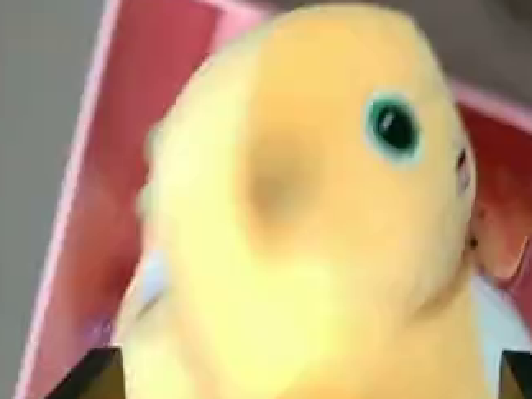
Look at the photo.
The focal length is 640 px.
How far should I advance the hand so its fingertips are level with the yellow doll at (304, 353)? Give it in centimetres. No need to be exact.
4 cm in the pointing direction.
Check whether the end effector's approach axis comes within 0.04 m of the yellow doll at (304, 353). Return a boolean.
true
